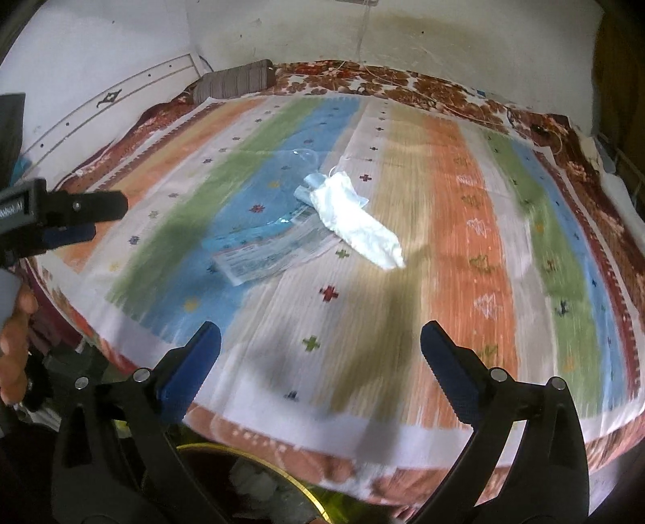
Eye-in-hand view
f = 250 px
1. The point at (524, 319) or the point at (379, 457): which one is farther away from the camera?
In this photo, of the point at (524, 319) and the point at (379, 457), the more distant one is the point at (524, 319).
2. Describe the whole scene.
A table is covered with a cloth striped in orange, green, blue and white and dotted with small motifs, with a brown patterned fabric showing around its edges. A crumpled white item and a clear plastic wrapper lie near the middle, and a grey ribbed object sits at the far edge. The open jaws of a gripper reach in from the bottom, a person's fingers show at the left, and a round container with a gold-coloured rim is below the table edge.
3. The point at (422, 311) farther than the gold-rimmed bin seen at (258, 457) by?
Measured from the camera, the point at (422, 311) sits behind the gold-rimmed bin seen at (258, 457) by 6.6 centimeters.
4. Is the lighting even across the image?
No, the middle of the scene is bright while the lower corners are quite dark.
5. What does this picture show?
A gripper with two open black and blue jaws is over a table covered by a striped, multicoloured cloth, with a crumpled white item and clear plastic packaging on it.
